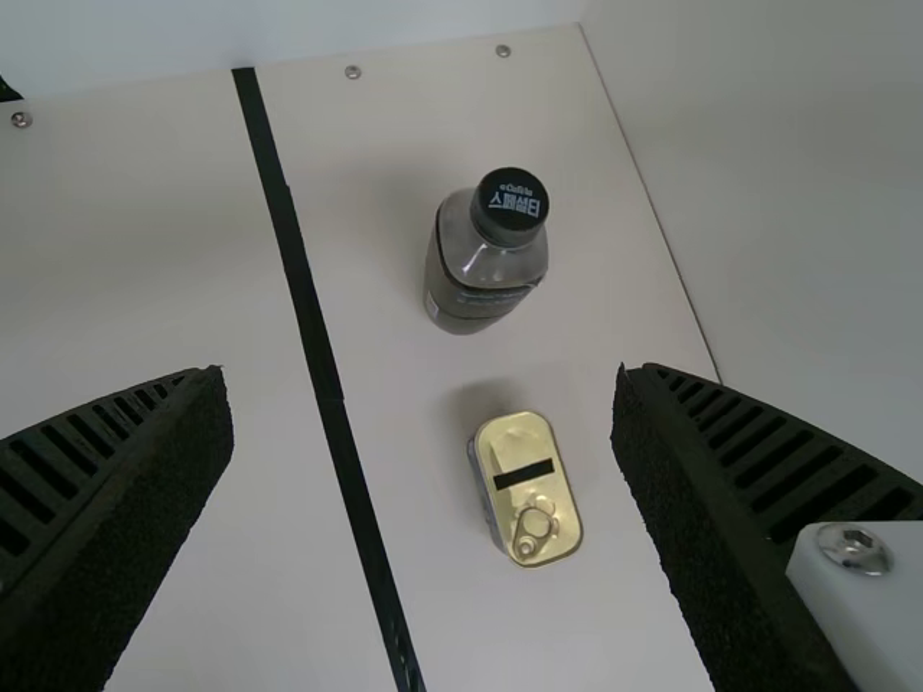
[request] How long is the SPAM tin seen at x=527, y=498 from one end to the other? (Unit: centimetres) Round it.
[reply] roughly 10 cm
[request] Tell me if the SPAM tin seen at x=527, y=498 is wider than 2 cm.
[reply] yes
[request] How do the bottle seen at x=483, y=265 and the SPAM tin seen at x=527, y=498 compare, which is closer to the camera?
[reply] the bottle
